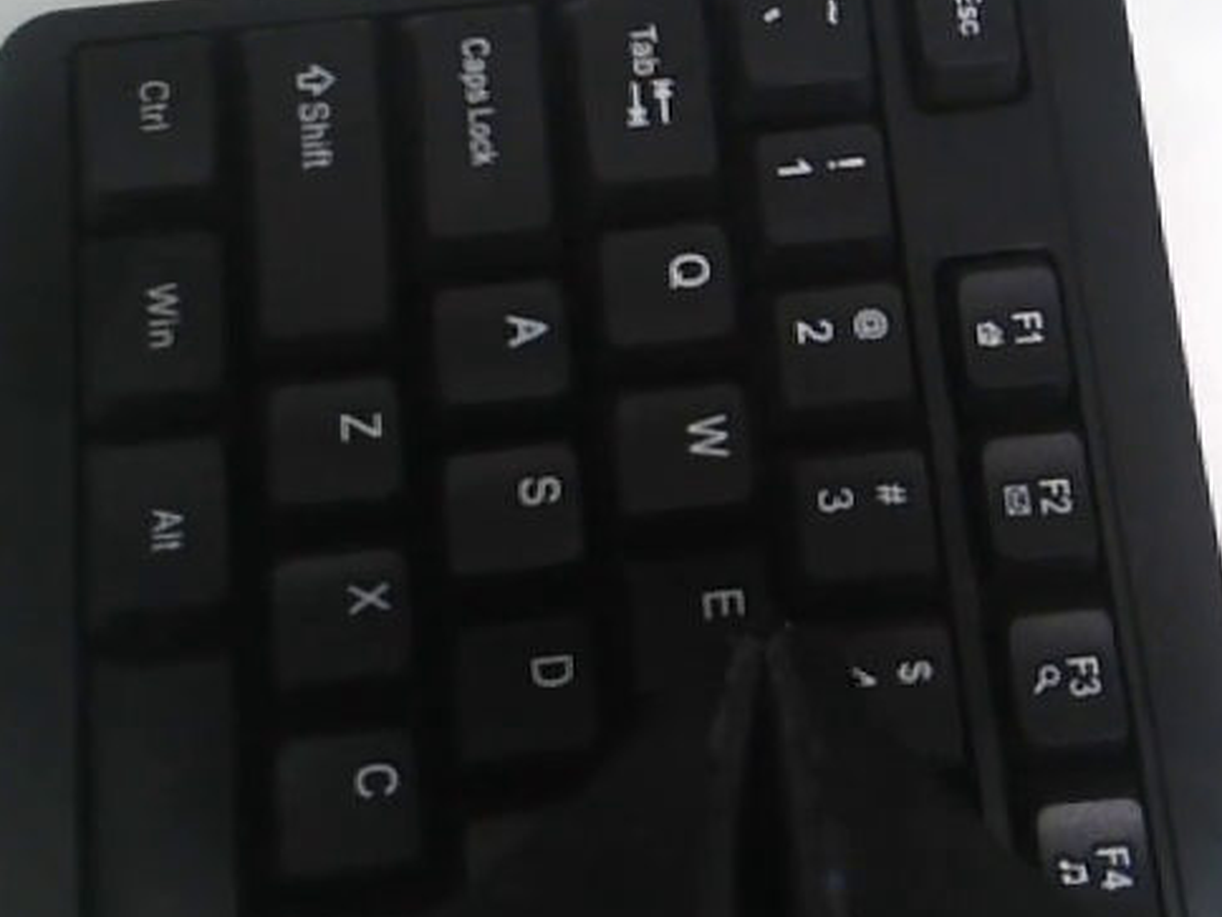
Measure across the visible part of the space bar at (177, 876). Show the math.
Actual span ≈ 1.5 cm
Opposite edges: (92, 876), (233, 876)
Apparent span = 233 - 92 = 141 px
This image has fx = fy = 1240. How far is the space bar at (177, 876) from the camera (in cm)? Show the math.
Depth = focal length · actual span / apparent span = 1240 · 1.5 / 141 = 13.2 cm
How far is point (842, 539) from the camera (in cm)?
13.4
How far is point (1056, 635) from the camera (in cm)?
13.1
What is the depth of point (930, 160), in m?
0.14
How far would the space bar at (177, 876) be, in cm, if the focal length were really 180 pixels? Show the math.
Depth = focal length · actual span / apparent span = 180 · 1.5 / 141 = 1.9 cm
